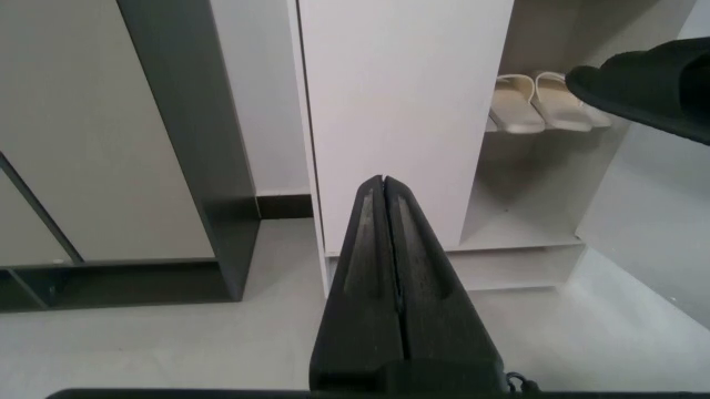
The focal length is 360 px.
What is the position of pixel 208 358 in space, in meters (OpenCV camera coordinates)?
(-0.283, 0.303, 0.732)

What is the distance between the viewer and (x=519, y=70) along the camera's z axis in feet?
2.57

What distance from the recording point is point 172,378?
27.83 inches

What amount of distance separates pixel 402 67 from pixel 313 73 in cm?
12.0

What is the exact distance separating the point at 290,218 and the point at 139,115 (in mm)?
541

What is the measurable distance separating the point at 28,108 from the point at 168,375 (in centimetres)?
51.1

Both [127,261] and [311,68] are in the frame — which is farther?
[127,261]

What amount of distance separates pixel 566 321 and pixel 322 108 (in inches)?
26.60

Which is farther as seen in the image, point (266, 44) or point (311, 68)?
point (266, 44)

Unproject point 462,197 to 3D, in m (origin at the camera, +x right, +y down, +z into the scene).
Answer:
(0.192, -0.013, 0.644)

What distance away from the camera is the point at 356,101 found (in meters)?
0.53

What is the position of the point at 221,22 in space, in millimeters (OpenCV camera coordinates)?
(-255, -357, 724)

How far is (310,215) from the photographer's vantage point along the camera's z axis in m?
1.02

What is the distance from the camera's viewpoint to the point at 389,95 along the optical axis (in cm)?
52.4

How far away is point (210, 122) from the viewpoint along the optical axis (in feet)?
2.26

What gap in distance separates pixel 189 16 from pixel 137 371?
2.161 ft

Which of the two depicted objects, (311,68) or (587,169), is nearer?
(311,68)

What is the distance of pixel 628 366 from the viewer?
2.315 feet

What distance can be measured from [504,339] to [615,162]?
0.39m

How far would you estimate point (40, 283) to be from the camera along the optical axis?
2.556 ft

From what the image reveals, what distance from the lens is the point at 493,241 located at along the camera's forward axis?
747 millimetres
